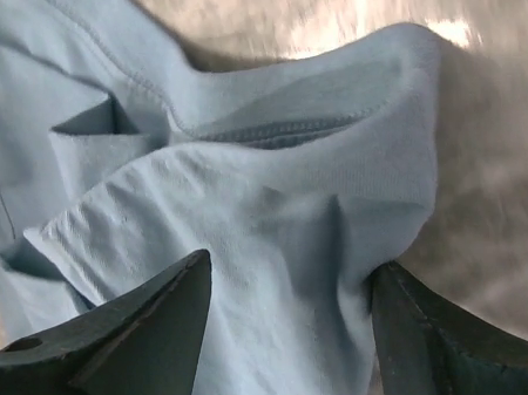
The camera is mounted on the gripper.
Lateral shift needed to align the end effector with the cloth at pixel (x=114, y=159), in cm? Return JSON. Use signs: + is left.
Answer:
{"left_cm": 7.3}
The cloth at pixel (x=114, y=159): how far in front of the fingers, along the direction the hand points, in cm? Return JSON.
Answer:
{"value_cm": 5.1}
